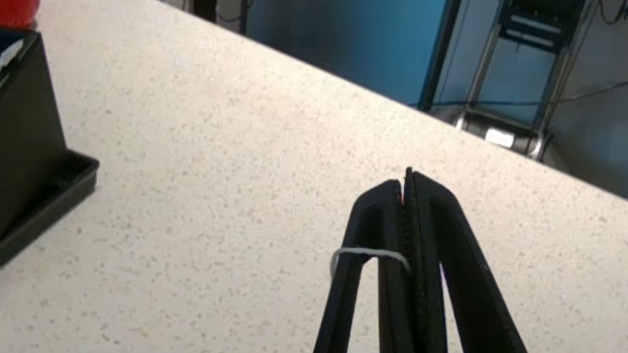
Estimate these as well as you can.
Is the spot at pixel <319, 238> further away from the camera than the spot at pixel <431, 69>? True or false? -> False.
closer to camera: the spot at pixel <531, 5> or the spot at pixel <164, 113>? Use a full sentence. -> The spot at pixel <531, 5> and the spot at pixel <164, 113> differ in depth, and the closer of them is the spot at pixel <164, 113>.
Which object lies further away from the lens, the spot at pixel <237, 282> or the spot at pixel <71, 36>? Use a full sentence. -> Measured from the camera, the farther of the spot at pixel <237, 282> and the spot at pixel <71, 36> is the spot at pixel <71, 36>.
